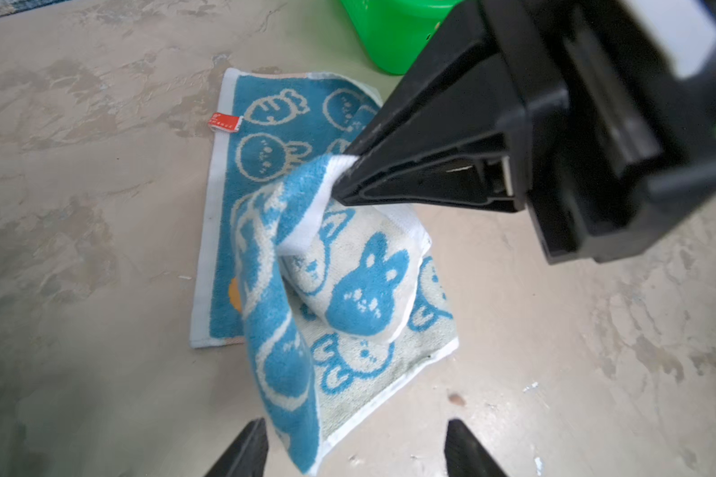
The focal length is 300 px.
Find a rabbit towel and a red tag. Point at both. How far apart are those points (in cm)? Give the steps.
Rabbit towel: at (318, 284), depth ≈ 17.4 cm
Red tag: at (222, 121), depth ≈ 28.5 cm
Offset in the image plane ≈ 16.3 cm
Depth offset = 28.5 - 17.4 = 11.1 cm
Distance = sqrt(offset in the image plane^2 + depth offset^2) = sqrt(16.3^2 + 11.1^2) = 19.7 cm
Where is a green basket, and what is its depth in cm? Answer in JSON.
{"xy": [396, 19], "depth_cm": 28.0}
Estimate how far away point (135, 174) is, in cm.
25.9
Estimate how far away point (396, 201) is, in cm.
13.9
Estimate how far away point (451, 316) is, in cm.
25.3
